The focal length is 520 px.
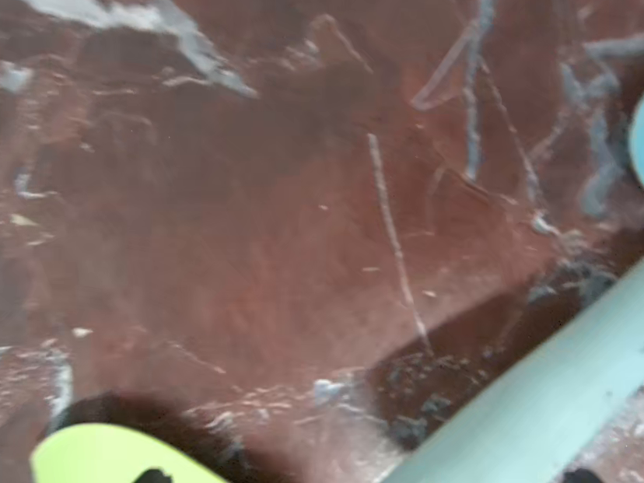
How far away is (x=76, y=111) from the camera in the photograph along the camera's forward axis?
0.545 feet

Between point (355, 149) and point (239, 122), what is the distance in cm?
3.5

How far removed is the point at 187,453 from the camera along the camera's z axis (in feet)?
0.611

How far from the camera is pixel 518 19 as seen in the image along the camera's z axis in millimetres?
120

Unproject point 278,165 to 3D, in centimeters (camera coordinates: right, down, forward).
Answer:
(-1.2, -2.1, 15.0)

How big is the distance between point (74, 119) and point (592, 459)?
0.178 meters

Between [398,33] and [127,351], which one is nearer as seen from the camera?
[398,33]

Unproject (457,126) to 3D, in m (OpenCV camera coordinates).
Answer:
(0.035, -0.028, 0.132)

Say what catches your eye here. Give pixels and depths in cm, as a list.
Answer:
- pale blue trowel (639, 335): 11.7 cm

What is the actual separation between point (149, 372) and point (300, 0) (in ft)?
0.397

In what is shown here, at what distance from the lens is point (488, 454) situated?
4.82 inches

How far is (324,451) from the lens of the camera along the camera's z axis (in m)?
0.169

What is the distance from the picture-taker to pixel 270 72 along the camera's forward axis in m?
0.143

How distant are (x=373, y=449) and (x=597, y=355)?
7.3 centimetres

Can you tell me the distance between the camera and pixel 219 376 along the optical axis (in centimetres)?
17.4

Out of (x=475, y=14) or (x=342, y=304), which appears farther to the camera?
(x=342, y=304)

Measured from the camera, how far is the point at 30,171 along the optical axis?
6.97 inches
